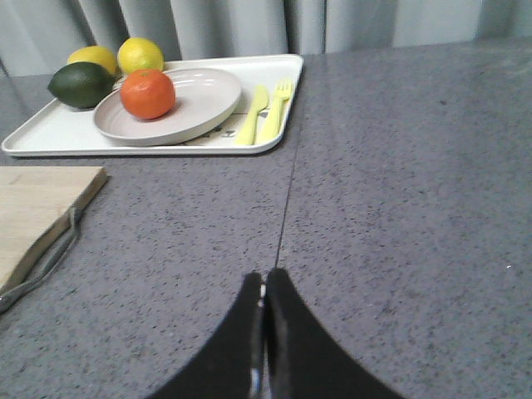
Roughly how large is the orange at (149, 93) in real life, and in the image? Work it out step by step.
Physical size: about 6.9 cm
Edge pixels: (120, 93), (174, 93)
Apparent size = 174 - 120 = 54 px
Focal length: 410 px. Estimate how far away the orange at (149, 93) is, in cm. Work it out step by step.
Depth = focal length * physical size / apparent size = 410 * 6.9 / 54 = 52.4 cm
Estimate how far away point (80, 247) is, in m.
0.381
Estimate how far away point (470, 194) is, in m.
0.370
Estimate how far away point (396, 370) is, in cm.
25.5
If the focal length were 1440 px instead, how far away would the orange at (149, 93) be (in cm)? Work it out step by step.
Depth = focal length * physical size / apparent size = 1440 * 6.9 / 54 = 184.0 cm
